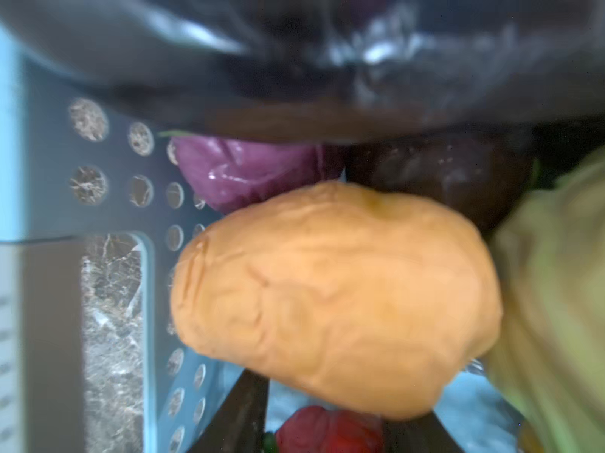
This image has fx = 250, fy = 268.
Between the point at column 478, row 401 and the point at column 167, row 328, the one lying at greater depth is the point at column 478, row 401.
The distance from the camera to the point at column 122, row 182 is 72 mm.
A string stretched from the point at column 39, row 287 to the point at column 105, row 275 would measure 104 mm.
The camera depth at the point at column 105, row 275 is 147 mm.
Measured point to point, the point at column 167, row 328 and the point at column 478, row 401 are 145 mm apart.
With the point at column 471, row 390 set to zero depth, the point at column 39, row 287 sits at -61 mm.
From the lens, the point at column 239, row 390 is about 76 mm away.
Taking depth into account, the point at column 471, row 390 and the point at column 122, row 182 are 165 mm apart.
